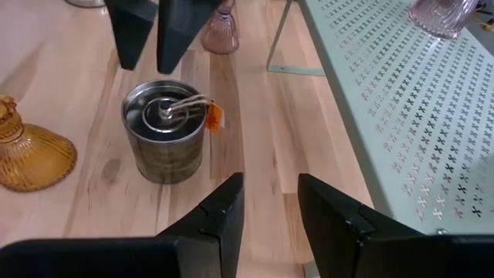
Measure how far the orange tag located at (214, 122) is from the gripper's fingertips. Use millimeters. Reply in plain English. The straight-line distance between the gripper tips and the orange tag located at (214, 122) is 179 mm.
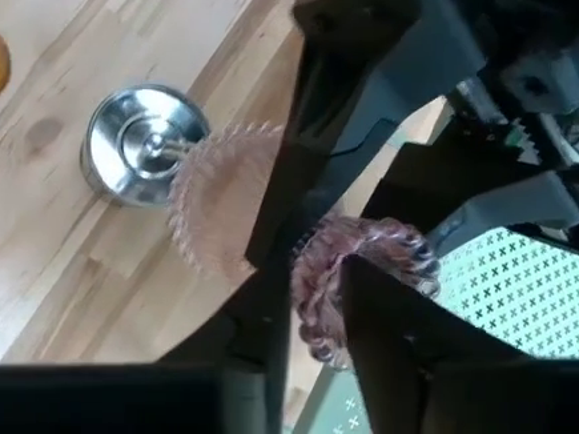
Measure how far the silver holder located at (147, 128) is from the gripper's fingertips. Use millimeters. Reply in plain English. The straight-line distance between the gripper tips and the silver holder located at (147, 128) is 184 mm.
